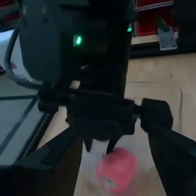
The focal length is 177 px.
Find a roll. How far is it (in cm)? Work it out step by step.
Location: (116, 167)
Opposite edges: (103, 159), (131, 181)
Span in pixels = √((131 − 103)² + (181 − 159)²) = 36 px
Physical span ≈ 5.3 cm
Distance from the camera = focal length × physical span / span in pixels = 177 × 5.3 / 36 = 26.1 cm
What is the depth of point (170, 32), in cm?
62.1
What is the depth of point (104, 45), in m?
0.159
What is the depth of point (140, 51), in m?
0.590
